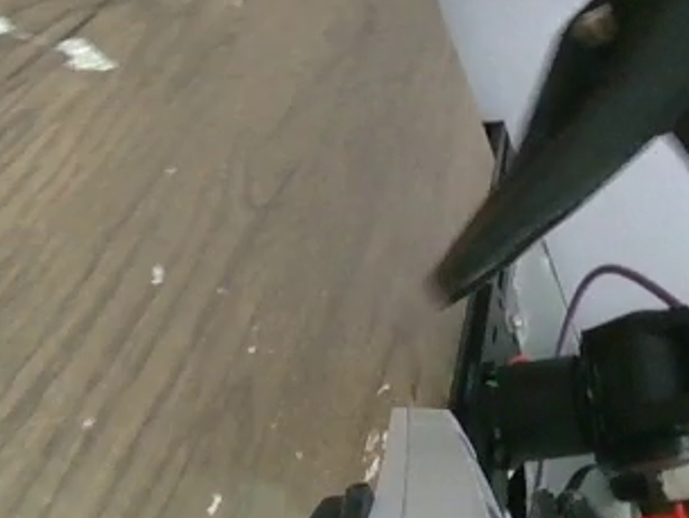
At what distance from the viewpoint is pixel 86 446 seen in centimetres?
25.4

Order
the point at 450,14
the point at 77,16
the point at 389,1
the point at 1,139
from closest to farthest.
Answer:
the point at 1,139, the point at 77,16, the point at 389,1, the point at 450,14

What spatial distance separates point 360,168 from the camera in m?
0.469

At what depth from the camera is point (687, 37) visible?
115 millimetres

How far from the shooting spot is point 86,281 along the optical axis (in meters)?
0.266

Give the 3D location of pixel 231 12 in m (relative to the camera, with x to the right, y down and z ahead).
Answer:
(-0.046, -0.102, 0.372)

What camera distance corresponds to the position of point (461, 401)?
538 mm

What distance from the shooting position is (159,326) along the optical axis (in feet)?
0.957

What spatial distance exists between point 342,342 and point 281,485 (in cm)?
8.7

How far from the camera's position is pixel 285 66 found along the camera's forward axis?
407 millimetres

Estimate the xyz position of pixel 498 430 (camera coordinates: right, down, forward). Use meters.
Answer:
(0.095, 0.105, 0.540)

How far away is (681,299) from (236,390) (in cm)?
65.0

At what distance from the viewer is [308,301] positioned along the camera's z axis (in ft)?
1.274

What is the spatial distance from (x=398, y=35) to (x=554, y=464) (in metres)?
0.299

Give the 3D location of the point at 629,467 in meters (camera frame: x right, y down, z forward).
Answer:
(0.160, 0.117, 0.486)

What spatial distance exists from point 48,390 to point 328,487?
0.160 meters

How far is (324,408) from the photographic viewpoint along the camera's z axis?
384 mm

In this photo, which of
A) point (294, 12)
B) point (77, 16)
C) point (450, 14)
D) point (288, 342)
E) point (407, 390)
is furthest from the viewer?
point (450, 14)

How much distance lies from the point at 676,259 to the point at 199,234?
0.628 meters

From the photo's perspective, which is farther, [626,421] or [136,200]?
[626,421]

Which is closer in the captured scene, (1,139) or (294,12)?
(1,139)

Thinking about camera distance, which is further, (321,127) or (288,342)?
(321,127)
